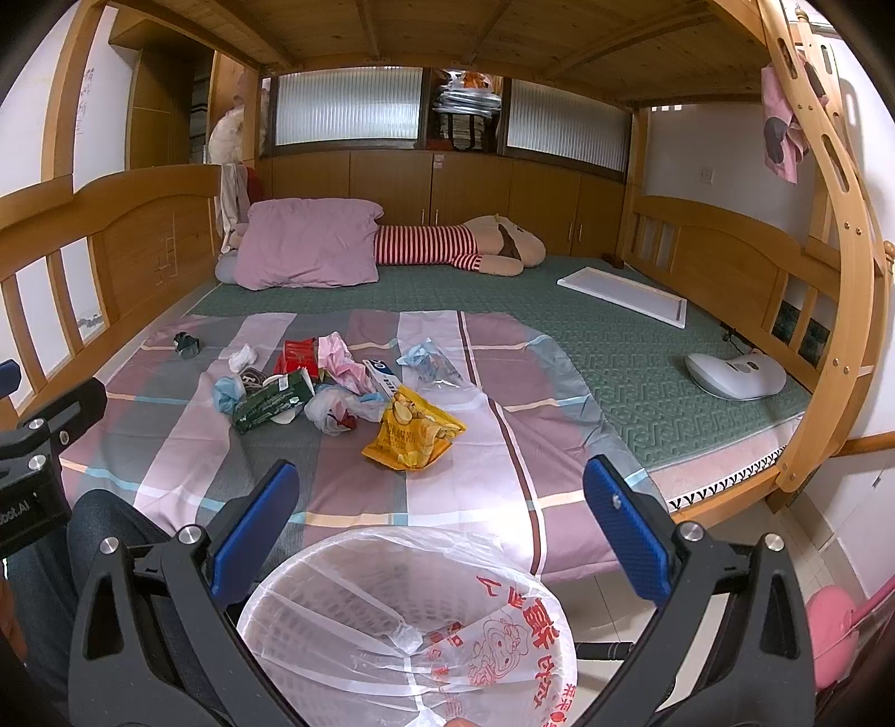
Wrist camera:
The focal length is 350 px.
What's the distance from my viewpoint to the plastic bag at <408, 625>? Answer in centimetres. 35.8cm
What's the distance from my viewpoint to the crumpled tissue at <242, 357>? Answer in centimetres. 57.9cm
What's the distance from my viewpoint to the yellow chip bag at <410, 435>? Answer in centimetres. 43.8cm
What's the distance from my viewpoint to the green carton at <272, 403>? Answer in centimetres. 45.2cm
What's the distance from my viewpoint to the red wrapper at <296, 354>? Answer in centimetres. 55.4cm
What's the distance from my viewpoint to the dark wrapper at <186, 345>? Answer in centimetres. 59.5cm
